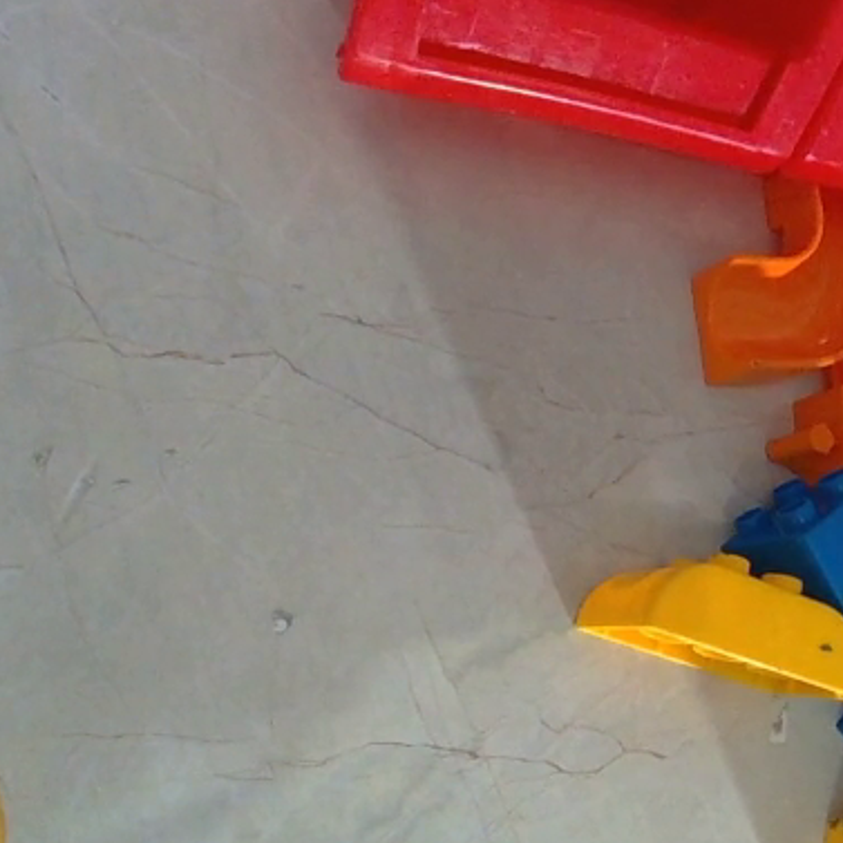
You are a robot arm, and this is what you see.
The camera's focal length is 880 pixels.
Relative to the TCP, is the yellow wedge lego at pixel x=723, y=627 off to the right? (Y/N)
Y
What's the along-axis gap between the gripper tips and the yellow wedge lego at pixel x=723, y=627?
3.6 inches more.
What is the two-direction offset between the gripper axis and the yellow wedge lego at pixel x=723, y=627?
Go 2.5 inches to the right and 1.8 inches down.
